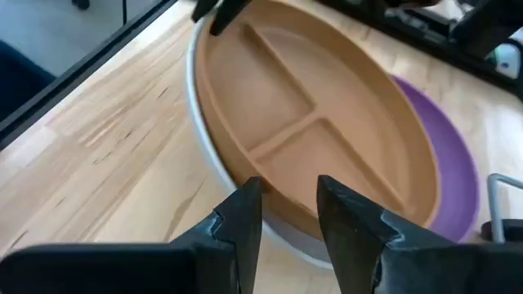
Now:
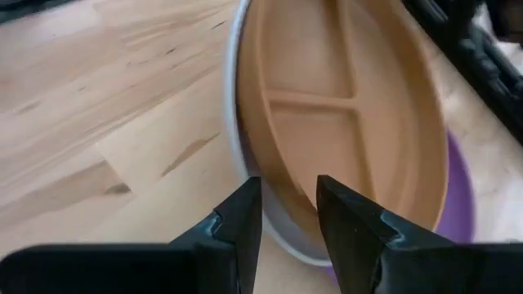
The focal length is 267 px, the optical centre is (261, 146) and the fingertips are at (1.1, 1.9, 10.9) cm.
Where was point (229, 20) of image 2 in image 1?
[172, 83]
